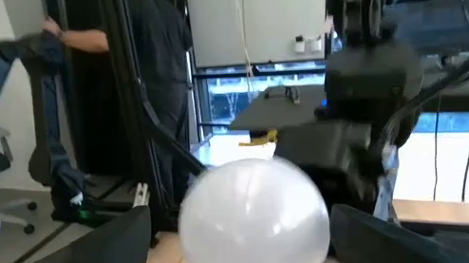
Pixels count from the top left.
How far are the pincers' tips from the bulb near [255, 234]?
0.008 m

